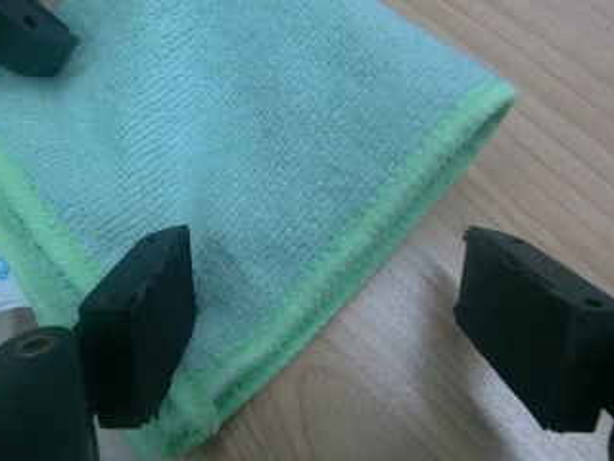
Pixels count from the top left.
If I'm looking through this camera, how far away is the cloth seen at <221, 123>?
[1] 1.0 cm
[2] 4.5 cm
[3] 2.1 cm
[4] 9.7 cm
-> [4]
If I'm looking through this camera, how far away is the spot at <236, 47>?
[1] 28.7 cm
[2] 9.9 cm
[3] 48.9 cm
[4] 16.9 cm
-> [2]
If I'm looking through this camera, how far away is the spot at <118, 333>?
[1] 3.6 cm
[2] 17.2 cm
[3] 10.2 cm
[4] 6.0 cm
-> [4]
If I'm looking through this camera, how far away is the spot at <204, 70>?
[1] 20.2 cm
[2] 7.1 cm
[3] 14.2 cm
[4] 10.0 cm
-> [4]
If I'm looking through this camera, how far away is the spot at <198, 275>?
[1] 9.0 cm
[2] 4.6 cm
[3] 6.4 cm
[4] 3.3 cm
-> [1]
If I'm looking through this camera, how far away is the spot at <559, 37>?
[1] 23.7 cm
[2] 38.2 cm
[3] 14.7 cm
[4] 9.1 cm
-> [3]
How far is the spot at <56, 177> from me, looking through this camera?
[1] 5.8 cm
[2] 9.4 cm
-> [2]
Give an estimate of the distance between the spot at <559, 37> and the cloth seen at <221, 123>.
[1] 12.6 cm
[2] 5.9 cm
-> [1]
